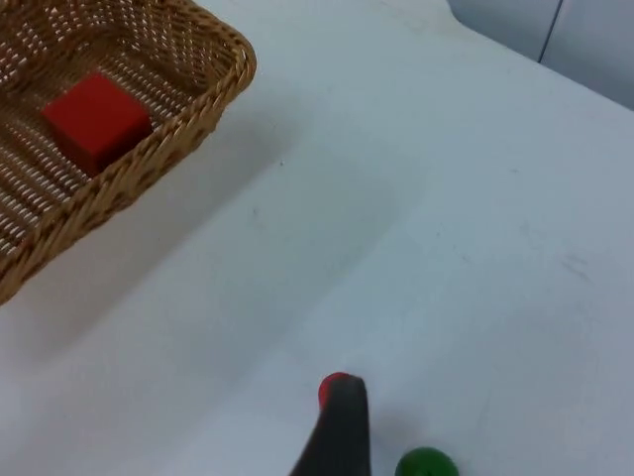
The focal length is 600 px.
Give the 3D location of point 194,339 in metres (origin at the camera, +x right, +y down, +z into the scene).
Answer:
(-0.096, 0.067, 0.481)

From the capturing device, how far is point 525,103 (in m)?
0.608

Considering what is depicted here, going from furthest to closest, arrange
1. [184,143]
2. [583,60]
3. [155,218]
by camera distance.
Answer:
1. [583,60]
2. [155,218]
3. [184,143]

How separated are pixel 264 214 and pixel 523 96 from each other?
293 mm

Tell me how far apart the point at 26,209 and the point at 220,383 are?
219mm

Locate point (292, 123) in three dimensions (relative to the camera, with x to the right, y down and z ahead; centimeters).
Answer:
(-2.3, -13.1, 60.0)

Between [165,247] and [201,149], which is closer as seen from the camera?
[165,247]

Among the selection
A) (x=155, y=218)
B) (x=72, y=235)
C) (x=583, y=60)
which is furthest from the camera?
(x=583, y=60)

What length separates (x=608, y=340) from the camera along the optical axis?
0.474 m

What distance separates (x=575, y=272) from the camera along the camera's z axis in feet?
1.661

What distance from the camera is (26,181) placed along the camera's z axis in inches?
20.46

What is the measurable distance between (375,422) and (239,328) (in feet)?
0.427

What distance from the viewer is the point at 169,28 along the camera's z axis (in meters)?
0.539

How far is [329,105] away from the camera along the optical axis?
24.11 inches

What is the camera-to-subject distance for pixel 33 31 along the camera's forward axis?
564mm

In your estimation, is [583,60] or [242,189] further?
[583,60]

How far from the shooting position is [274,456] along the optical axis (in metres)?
0.433

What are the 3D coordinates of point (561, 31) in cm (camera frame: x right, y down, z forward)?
(25.7, -23.5, 63.9)

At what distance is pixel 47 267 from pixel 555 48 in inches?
21.96

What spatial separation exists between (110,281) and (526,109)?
427 mm

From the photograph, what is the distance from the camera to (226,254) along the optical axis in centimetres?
52.2

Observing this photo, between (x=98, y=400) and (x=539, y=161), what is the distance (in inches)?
17.16

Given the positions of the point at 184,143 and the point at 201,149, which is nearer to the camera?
the point at 184,143
